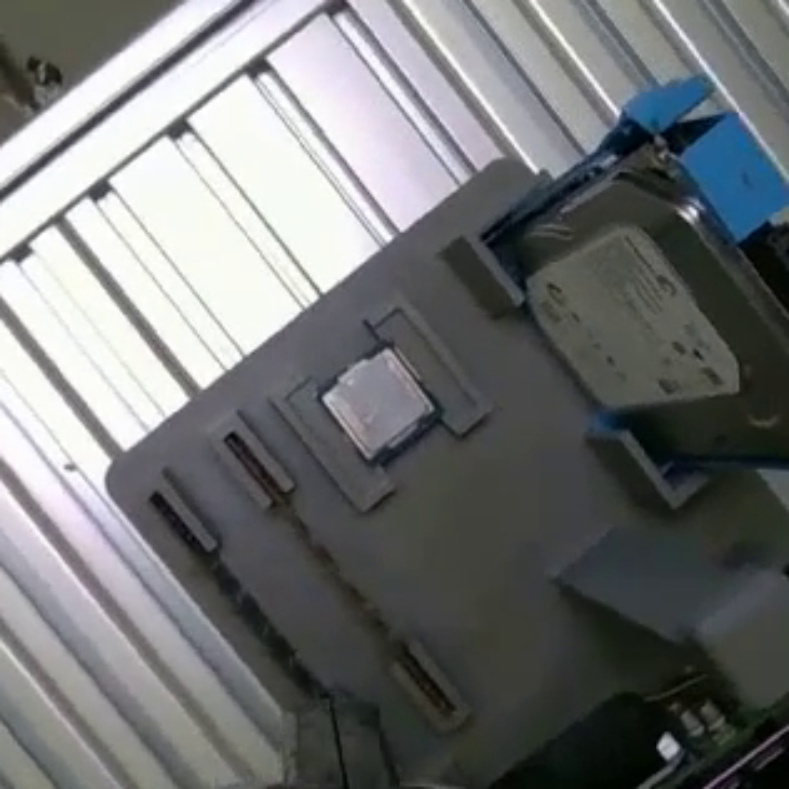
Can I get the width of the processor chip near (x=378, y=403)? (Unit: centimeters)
About 3.4 centimeters.
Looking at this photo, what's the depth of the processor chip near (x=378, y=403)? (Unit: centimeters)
37.5 centimeters or so.
